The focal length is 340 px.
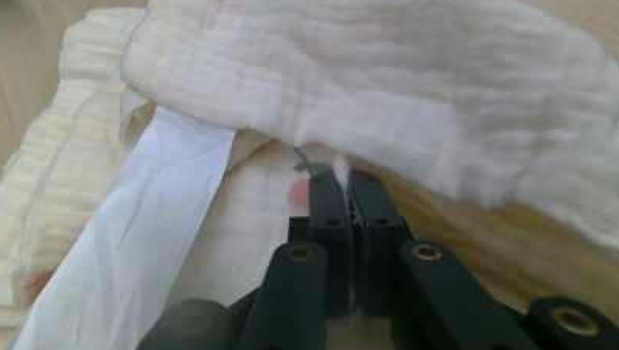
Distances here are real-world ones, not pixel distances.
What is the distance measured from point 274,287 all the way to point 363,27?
10.5 centimetres

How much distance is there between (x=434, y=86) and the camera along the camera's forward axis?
11.4cm

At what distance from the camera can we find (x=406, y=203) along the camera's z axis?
0.10 metres

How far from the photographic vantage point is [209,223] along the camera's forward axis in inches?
4.30

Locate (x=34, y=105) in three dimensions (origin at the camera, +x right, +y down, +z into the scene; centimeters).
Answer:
(-12.9, -3.3, 15.9)

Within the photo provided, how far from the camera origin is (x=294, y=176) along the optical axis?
0.11 metres

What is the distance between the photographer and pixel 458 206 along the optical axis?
0.10 m

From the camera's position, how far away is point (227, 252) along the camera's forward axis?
10.1 centimetres

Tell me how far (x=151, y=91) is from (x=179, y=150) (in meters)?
0.02

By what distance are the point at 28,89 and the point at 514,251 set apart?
215 mm

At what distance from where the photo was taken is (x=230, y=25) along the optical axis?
13.0cm

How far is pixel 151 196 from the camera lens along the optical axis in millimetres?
106

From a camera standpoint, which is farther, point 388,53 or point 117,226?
point 388,53

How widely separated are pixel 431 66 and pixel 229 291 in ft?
0.32

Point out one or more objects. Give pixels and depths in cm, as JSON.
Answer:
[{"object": "white label", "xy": [129, 241], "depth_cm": 9.8}]

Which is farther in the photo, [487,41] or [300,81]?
[300,81]

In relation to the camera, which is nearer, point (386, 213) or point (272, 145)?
point (386, 213)

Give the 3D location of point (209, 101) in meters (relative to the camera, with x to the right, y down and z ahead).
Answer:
(-0.036, -0.026, 0.121)
